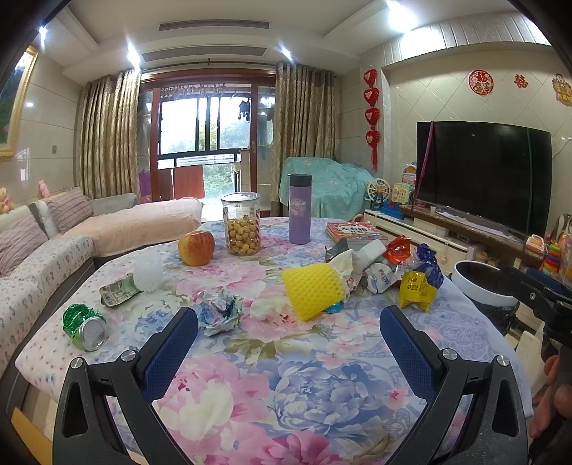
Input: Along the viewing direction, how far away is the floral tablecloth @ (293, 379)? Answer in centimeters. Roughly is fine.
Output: 23 centimeters
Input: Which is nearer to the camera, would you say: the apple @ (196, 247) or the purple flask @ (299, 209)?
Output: the apple
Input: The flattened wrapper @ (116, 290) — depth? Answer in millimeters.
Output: 337 millimeters
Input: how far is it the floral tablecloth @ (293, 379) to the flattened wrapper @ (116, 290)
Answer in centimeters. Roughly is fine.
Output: 37 centimeters
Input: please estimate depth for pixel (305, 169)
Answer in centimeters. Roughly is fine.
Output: 231 centimeters
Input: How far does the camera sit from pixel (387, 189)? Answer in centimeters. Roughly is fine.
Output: 192 centimeters
